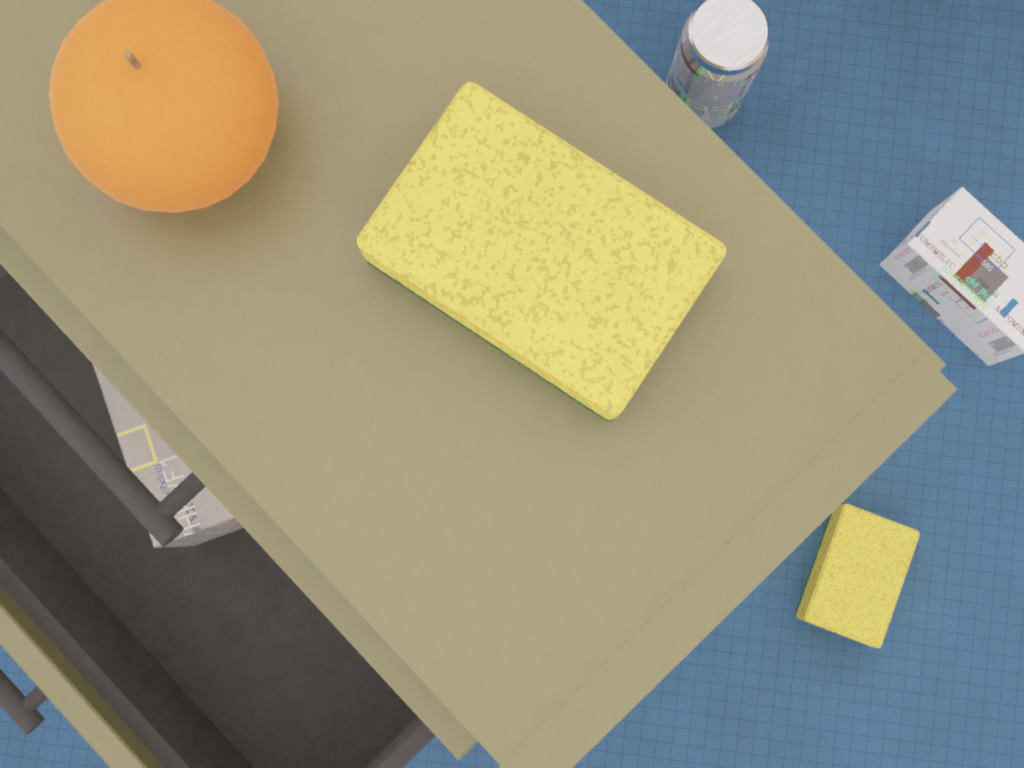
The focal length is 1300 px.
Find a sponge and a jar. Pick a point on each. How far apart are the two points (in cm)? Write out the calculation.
Sponge: at (540, 251), depth ≈ 42.5 cm
Jar: at (719, 57), depth ≈ 96.8 cm
Difference in the image plane ≈ 24.7 cm
Depth difference = 96.8 − 42.5 = 54.3 cm
Distance = √(difference in the image plane² + depth difference²) = √(24.7² + 54.3²) = 59.7 cm
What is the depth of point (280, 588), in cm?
68.0
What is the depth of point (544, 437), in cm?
44.7
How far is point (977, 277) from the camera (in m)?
1.010
